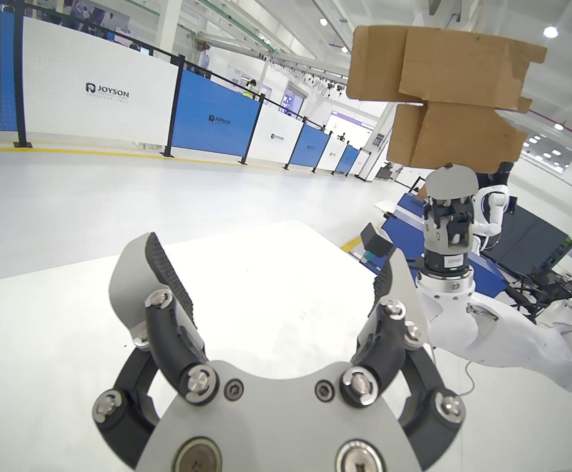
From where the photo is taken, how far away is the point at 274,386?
0.058 m

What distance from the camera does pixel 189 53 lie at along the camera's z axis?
5.003 meters

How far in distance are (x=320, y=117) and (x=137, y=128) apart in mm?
5219

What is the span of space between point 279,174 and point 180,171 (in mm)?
2123

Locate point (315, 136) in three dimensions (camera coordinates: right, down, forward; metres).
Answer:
(0.786, -2.224, 4.506)

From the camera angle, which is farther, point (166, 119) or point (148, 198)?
point (166, 119)

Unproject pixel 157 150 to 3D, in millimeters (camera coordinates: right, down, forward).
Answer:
(-1623, -1223, 2804)

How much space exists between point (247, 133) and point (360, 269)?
3.431 meters

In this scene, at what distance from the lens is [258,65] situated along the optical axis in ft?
18.229

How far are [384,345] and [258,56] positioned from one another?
7067 millimetres

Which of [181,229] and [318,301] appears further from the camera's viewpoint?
[181,229]

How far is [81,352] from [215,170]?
310.5cm

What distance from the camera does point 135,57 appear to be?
2.019 meters

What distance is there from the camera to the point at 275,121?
368.7 centimetres

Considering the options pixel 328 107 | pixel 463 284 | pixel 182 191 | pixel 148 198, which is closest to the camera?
pixel 463 284

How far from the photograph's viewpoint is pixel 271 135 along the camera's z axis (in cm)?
380.7

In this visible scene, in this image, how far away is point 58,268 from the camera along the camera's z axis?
0.330m

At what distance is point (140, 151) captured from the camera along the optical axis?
2.575 m

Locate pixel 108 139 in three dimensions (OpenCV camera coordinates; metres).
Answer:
(-2.063, -1.239, 2.480)

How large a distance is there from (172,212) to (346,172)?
5.418 metres

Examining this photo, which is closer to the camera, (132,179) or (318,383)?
(318,383)

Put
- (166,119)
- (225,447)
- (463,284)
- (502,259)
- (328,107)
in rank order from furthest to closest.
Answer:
(328,107), (502,259), (166,119), (463,284), (225,447)

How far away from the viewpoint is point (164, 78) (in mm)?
2339
